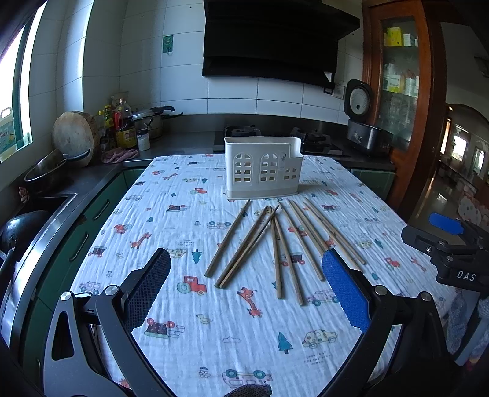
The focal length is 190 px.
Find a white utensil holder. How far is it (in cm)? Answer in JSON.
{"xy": [263, 167], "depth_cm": 43.6}
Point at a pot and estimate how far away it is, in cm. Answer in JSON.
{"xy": [145, 119], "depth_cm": 91.5}
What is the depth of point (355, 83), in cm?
96.1
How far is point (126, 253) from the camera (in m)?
0.293
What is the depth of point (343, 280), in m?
0.082
